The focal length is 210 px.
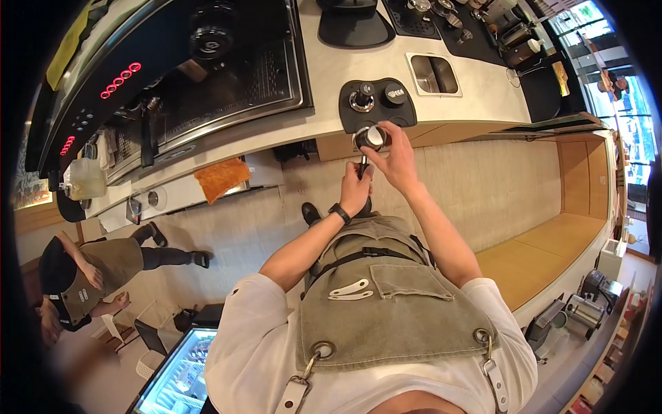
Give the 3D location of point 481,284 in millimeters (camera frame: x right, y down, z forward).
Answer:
(262, 140, 310)

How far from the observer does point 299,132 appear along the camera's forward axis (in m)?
0.52

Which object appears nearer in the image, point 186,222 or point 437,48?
point 437,48

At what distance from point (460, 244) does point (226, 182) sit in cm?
66.8

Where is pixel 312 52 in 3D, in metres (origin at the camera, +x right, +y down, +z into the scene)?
(-0.077, -0.440, 0.478)

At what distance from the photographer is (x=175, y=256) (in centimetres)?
120.8

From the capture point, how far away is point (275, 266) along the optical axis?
1.363 ft

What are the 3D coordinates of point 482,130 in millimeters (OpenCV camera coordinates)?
(1177, -643, 1367)

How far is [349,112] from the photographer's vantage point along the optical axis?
0.51 metres

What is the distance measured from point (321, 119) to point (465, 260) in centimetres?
47.6

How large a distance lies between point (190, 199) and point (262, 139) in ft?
1.12

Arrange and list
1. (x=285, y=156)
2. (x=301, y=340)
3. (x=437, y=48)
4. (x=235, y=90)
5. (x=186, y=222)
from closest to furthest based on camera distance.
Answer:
1. (x=301, y=340)
2. (x=235, y=90)
3. (x=437, y=48)
4. (x=285, y=156)
5. (x=186, y=222)

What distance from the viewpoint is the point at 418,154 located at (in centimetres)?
144.7

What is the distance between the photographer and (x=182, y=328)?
51.28 inches

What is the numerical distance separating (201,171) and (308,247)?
0.43 m

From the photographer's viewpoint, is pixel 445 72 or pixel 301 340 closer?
pixel 301 340

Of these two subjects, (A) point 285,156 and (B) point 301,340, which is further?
(A) point 285,156

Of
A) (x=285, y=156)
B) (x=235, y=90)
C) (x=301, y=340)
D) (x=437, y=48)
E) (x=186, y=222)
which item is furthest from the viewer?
(x=186, y=222)

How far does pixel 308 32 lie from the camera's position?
0.47m

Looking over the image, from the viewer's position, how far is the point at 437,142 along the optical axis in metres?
1.43

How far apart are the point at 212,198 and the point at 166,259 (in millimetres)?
1089

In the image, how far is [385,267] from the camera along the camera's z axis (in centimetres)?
36.6

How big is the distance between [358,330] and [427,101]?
594mm
